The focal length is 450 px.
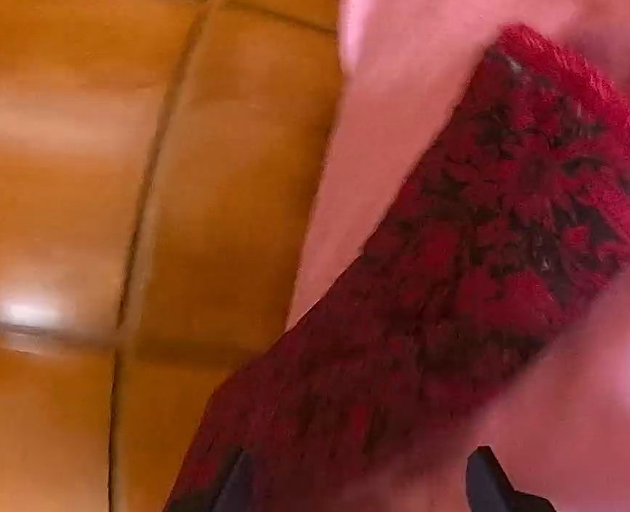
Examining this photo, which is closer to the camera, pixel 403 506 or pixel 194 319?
pixel 403 506

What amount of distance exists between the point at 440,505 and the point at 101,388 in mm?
286

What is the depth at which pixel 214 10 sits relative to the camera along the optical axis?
38.7 centimetres

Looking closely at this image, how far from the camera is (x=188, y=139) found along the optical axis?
370mm

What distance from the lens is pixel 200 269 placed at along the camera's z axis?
0.364 meters

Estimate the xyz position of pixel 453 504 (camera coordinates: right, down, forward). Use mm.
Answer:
(50, 89, 142)

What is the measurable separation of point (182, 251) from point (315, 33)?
0.818ft

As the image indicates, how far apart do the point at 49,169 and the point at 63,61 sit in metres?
0.104

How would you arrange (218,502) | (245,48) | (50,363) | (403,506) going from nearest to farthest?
(218,502) → (403,506) → (50,363) → (245,48)

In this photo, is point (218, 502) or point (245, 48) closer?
point (218, 502)

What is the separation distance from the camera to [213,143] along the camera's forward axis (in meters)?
0.377

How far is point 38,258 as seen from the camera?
0.321m

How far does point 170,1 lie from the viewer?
1.227ft

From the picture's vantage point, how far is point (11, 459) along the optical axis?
0.956ft

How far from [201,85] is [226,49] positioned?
0.046 m

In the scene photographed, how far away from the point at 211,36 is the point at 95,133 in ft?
0.451

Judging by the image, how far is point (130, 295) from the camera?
0.344m

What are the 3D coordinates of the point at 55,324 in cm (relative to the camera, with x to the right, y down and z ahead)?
(-21.1, 4.5, 32.1)

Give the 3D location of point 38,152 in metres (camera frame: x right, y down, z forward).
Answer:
(-0.233, -0.098, 0.326)

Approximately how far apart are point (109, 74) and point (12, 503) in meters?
0.378

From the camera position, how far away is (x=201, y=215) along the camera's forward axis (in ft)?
1.209

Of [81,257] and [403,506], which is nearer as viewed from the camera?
[403,506]

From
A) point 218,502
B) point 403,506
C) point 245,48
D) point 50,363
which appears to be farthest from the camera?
point 245,48
